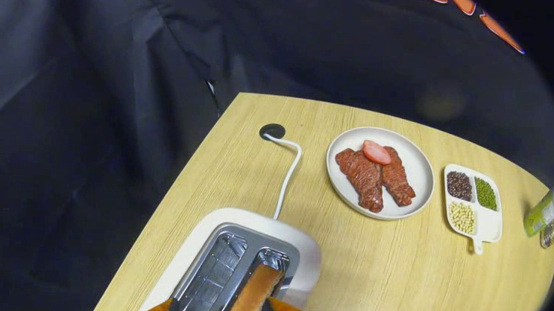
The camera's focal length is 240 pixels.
- Could you estimate how far the toaster located at (230, 294) is from the camera? [mm] A rough figure will do. Write numbers in words.
- One hundred sixty-two millimetres
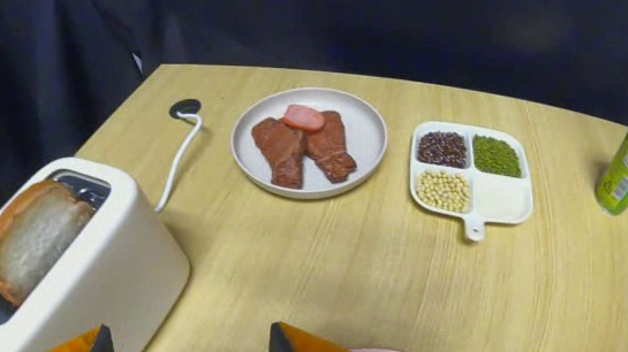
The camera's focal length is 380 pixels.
- Could you estimate how far the spot at (157, 71) is from the camera? [mm] A rough figure will do. Write numbers in words.
- Seven hundred thirty-six millimetres
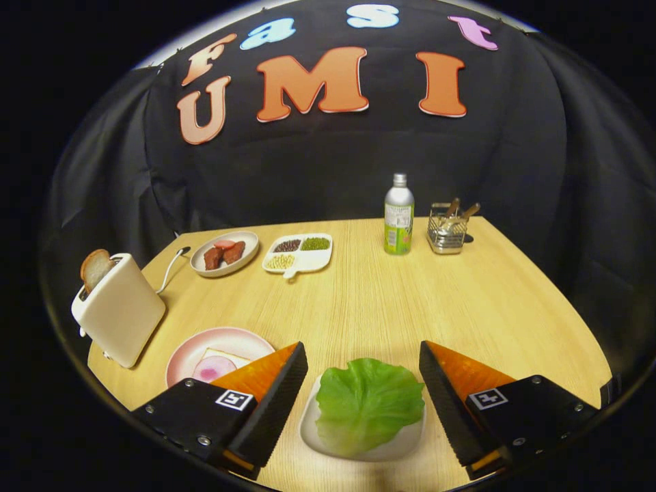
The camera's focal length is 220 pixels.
- Could you estimate how far the pink plate located at (196, 349) is from the camera? [mm] A rough figure will do. Write numbers in words.
- Two hundred sixty-eight millimetres
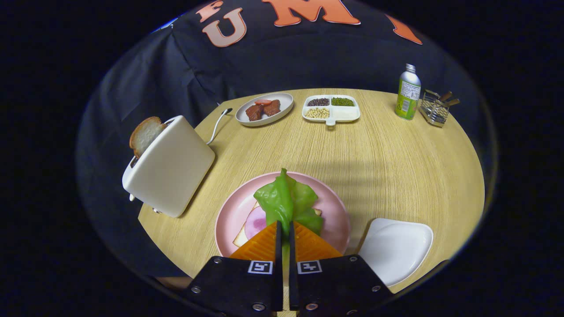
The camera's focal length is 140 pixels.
- Could you estimate how far the pink plate located at (335, 203) is from the camera? [mm] A rough figure will do. Write numbers in words.
- One hundred eighty-three millimetres
